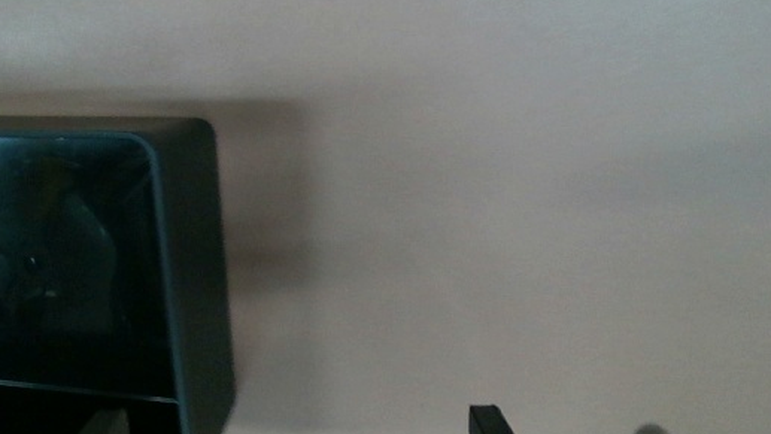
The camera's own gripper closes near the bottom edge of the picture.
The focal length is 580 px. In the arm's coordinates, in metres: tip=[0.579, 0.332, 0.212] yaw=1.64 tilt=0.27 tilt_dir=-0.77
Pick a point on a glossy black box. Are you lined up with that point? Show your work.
Glossy black box: pixel (41, 255)
Spot straight below the gripper: (387, 198)
Offset right in the image ≈ -0.246 m
Offset up in the image ≈ -0.047 m
Image right, in the arm's axes = (cos(yaw), sin(yaw)) = (cos(1.64), sin(1.64)) = (-0.069, 0.998)
Image up, in the arm's axes = (-sin(yaw), cos(yaw)) = (-0.998, -0.069)
Move = offset right × image right + offset up × image up = -0.246 × (-0.069, 0.998) + (-0.047) × (-0.998, -0.069) = (0.064, -0.242) m
Goal = tip + move = (0.579, 0.332) + (0.064, -0.242) = (0.643, 0.090) m
Distance to move = √(0.064² + (-0.242)²) = 0.250 m
Lined up (within 0.02 m)? 0.250 ≥ 0.02, so no
